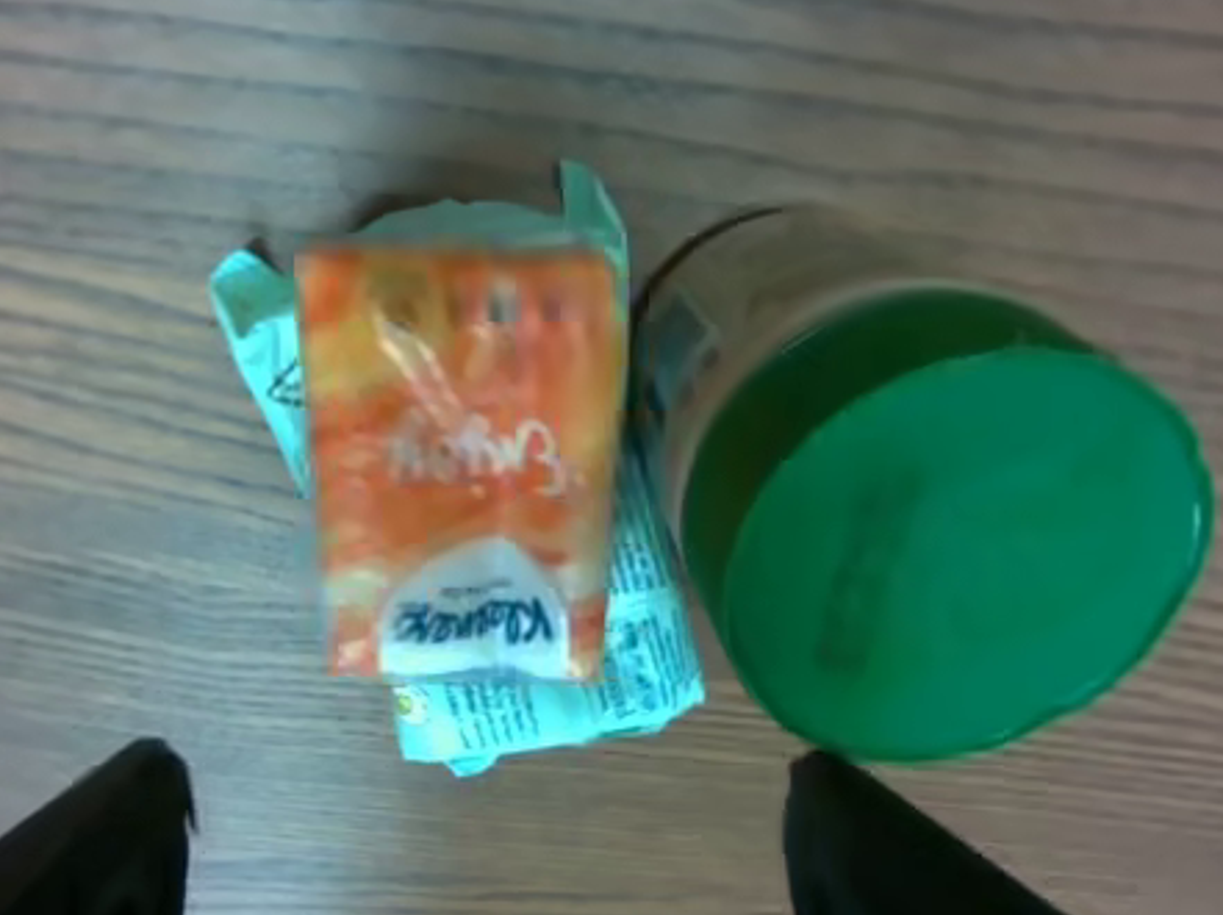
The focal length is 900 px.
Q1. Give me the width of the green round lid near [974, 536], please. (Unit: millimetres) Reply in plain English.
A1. My estimate is 63 mm.

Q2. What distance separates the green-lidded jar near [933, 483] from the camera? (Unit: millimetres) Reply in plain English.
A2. It's about 113 mm away.

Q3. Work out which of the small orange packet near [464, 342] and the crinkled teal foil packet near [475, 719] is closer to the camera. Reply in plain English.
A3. Should be the small orange packet.

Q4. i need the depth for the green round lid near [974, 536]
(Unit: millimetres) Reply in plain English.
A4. Around 117 mm.

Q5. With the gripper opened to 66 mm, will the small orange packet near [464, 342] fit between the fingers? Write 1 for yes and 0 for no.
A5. 1

